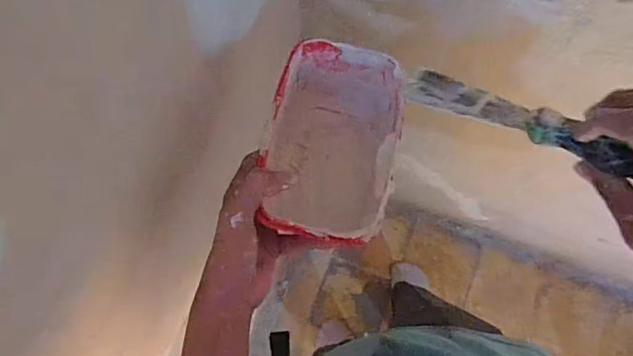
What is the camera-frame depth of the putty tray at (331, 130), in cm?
41.9
